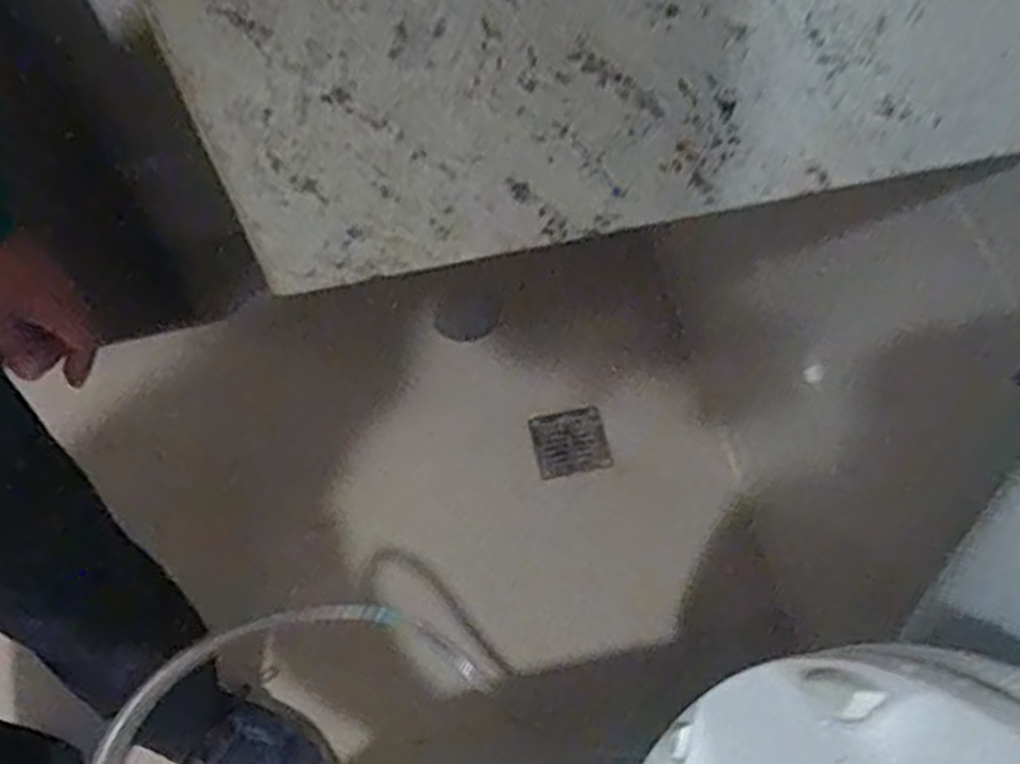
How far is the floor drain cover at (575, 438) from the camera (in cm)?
119.0
